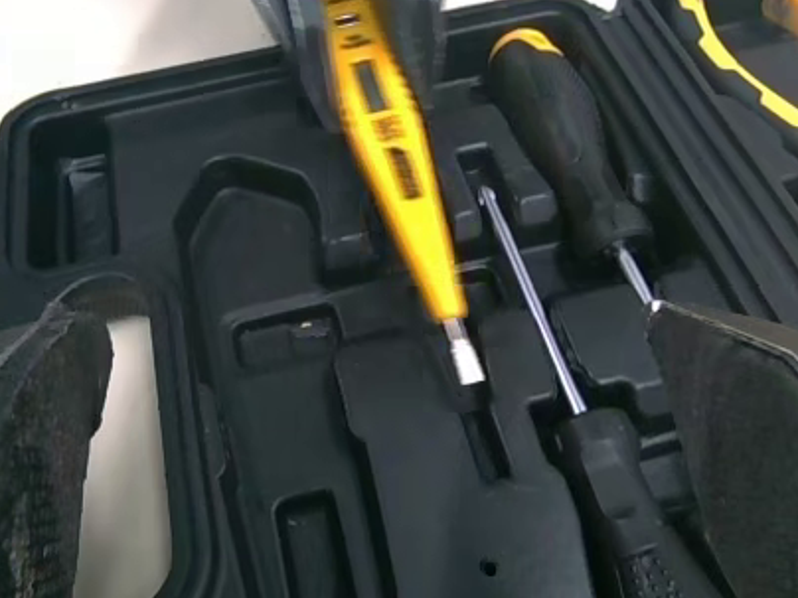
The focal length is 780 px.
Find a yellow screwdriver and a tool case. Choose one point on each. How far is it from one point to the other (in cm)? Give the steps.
Yellow screwdriver: pixel (382, 125), depth ≈ 19.9 cm
Tool case: pixel (378, 565), depth ≈ 17.0 cm
Difference in the image plane ≈ 10.1 cm
Depth difference = 19.9 − 17.0 = 2.9 cm
Distance = √(difference in the image plane² + depth difference²) = √(10.1² + 2.9²) = 10.5 cm
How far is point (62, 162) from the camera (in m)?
0.24
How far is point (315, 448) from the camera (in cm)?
18.8
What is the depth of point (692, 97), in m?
0.22
